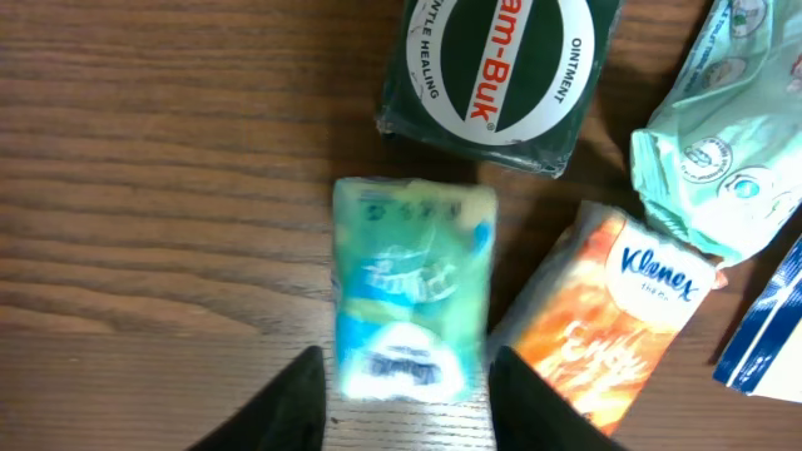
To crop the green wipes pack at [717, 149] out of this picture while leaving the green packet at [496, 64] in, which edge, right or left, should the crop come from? right
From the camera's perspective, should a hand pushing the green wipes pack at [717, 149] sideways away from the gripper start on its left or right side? left
